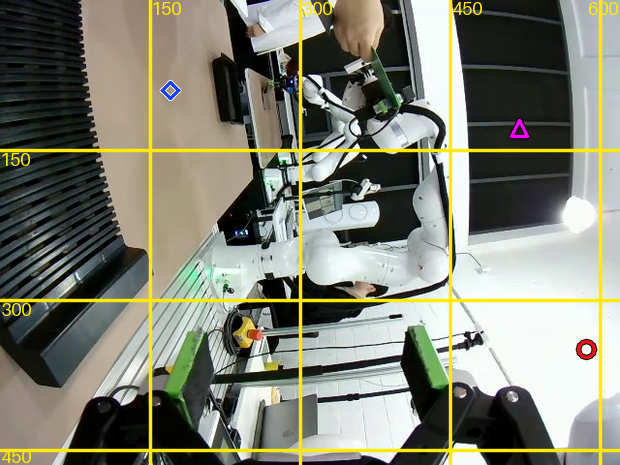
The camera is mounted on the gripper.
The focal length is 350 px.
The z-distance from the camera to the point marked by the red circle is 270cm.
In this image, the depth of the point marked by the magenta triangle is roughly 460cm.
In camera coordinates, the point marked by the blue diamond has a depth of 53cm.
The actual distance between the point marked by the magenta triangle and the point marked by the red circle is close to 346cm.
